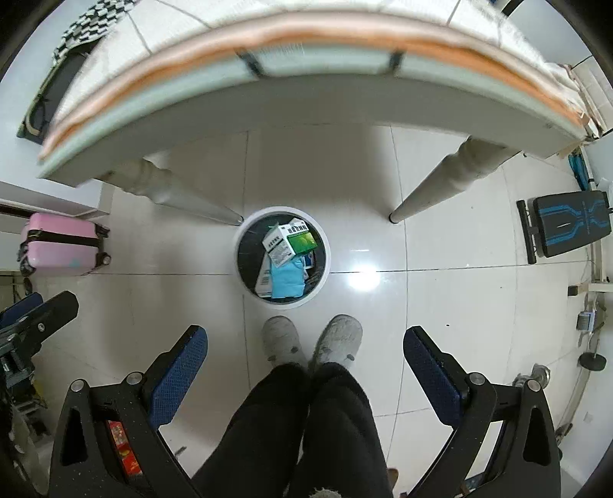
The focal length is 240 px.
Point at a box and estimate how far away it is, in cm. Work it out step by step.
Position in the image: (286, 241)
Edge pixels: (266, 251), (309, 231)
Size in the image = sqrt((309 - 266)**2 + (251 - 231)**2) = 47 px
Actual size ~ 11.9 cm
Depth = focal length * actual size / size in the image = 240 * 11.9 / 47 = 60.8 cm
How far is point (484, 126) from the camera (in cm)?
14.3
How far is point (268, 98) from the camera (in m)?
0.143
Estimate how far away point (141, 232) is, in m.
0.893
